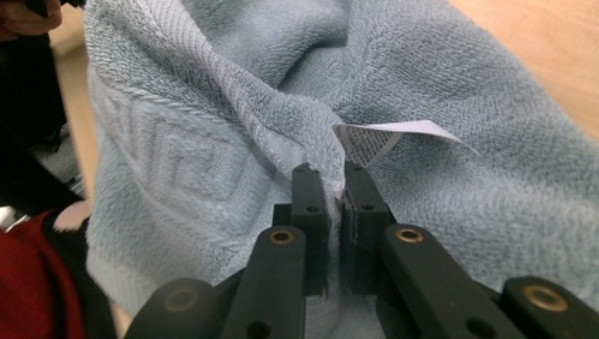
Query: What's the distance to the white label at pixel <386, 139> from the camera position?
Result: 0.127 m.
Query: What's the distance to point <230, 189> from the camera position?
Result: 0.129 m.
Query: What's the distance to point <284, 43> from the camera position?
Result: 0.175 m.
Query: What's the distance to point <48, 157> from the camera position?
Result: 1.329 m.
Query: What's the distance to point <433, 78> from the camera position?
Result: 0.143 m.
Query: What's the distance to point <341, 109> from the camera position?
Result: 0.156 m.
